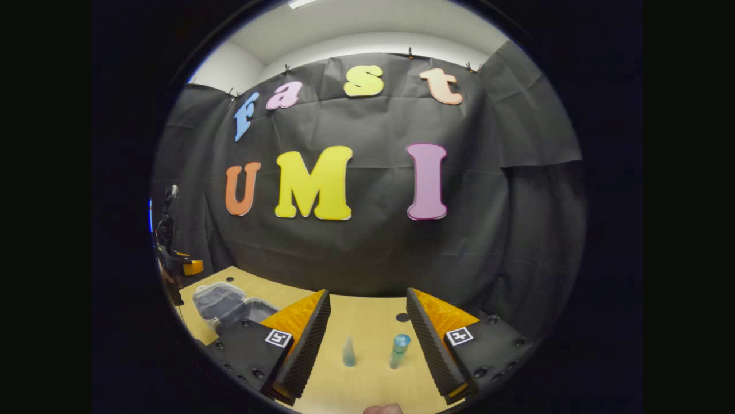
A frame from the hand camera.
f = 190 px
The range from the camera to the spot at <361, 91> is 72.7 centimetres.
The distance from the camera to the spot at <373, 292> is 73.4 centimetres.
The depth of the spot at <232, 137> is 87.9 centimetres.
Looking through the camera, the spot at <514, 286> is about 63.0 centimetres away.
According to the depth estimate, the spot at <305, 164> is 76.5 centimetres from the camera.
